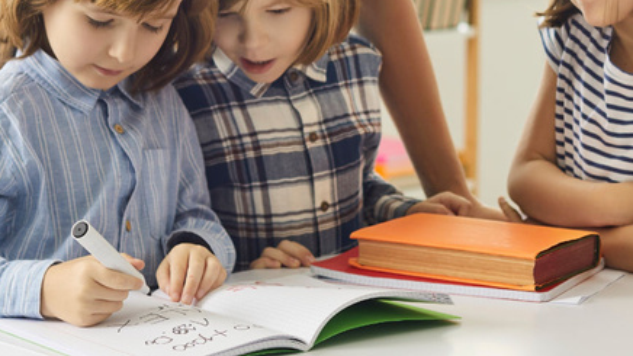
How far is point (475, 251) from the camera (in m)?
1.57
